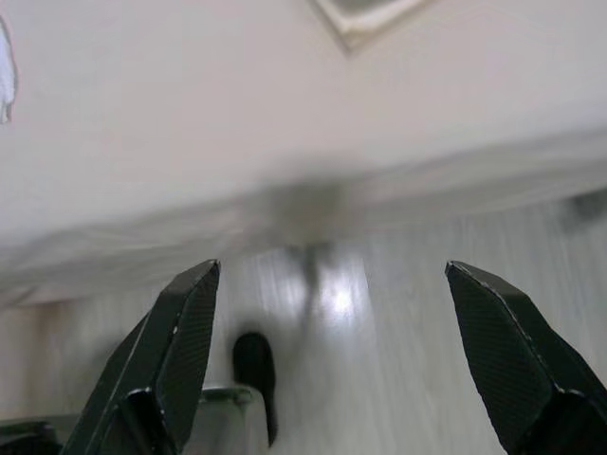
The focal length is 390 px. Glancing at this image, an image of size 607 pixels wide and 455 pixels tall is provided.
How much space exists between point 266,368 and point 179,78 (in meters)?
0.53

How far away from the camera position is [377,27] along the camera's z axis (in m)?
0.25

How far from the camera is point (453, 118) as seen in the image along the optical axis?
0.790 feet

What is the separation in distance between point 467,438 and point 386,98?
0.64 meters

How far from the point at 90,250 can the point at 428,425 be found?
2.012 feet

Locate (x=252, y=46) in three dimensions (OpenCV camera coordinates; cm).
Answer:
(-3.3, -11.7, 25.5)

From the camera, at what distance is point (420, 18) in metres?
0.25

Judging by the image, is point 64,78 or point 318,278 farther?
point 318,278

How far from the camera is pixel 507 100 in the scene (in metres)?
0.24

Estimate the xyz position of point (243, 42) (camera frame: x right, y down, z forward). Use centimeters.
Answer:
(-4.0, -12.1, 25.6)

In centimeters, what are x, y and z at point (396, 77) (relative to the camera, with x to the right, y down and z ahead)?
(6.0, -9.3, 24.5)

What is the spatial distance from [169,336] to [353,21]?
0.24 meters

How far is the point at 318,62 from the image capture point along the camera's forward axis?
0.820 ft

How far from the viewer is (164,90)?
0.26 meters

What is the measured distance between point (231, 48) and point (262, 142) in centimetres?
6.9

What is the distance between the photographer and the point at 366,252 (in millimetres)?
676

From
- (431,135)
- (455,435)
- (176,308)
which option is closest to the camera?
(176,308)

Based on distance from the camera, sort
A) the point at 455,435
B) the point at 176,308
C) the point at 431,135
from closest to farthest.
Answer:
1. the point at 176,308
2. the point at 431,135
3. the point at 455,435

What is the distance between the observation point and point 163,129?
0.25 m

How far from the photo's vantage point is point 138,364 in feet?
0.23

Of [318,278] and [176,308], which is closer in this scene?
[176,308]

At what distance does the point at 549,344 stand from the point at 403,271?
0.61 metres

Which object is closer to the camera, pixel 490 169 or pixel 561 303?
pixel 490 169
